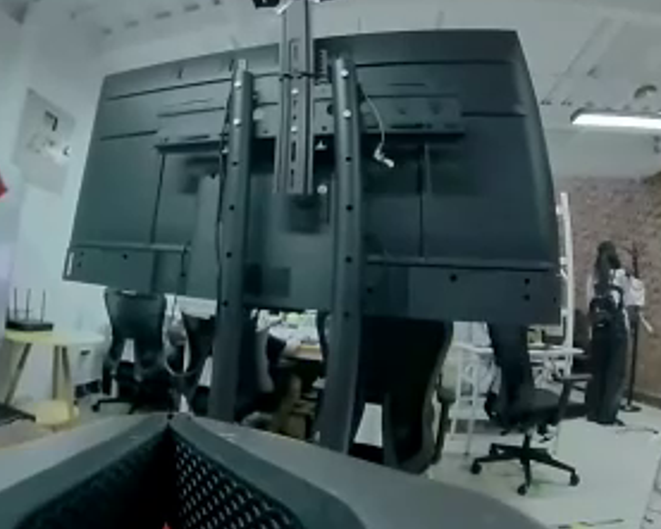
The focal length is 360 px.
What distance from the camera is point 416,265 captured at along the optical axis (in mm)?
778

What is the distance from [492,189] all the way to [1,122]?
8.072ft

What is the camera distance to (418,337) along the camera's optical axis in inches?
58.89

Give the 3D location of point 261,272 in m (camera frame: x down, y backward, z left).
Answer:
(0.019, -0.769, 0.143)

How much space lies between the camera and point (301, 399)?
2.741m

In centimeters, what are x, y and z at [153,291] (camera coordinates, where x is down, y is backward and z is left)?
(7.3, -79.3, 41.2)

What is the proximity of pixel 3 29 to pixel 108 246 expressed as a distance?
216.4 centimetres

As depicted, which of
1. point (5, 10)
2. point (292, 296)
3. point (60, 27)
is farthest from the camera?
point (60, 27)

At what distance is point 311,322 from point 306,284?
218.5cm

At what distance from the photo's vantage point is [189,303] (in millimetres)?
1928

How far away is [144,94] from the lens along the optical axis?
0.900 meters

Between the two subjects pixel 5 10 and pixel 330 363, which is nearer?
pixel 330 363

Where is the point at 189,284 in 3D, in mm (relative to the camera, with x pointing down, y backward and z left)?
(51, -788, 316)

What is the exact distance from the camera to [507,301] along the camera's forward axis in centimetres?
76.2

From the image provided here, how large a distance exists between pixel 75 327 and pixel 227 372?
217.5 centimetres

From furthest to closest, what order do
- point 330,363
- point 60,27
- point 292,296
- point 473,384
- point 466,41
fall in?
point 473,384 > point 60,27 > point 466,41 > point 292,296 > point 330,363

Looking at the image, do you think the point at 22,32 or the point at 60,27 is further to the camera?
the point at 60,27

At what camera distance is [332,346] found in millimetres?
665

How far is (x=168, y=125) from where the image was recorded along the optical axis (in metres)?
0.778

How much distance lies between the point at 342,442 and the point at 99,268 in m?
0.714

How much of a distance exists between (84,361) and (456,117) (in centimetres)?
308.0

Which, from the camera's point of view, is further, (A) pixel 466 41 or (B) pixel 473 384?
(B) pixel 473 384

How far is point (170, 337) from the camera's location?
2.597m
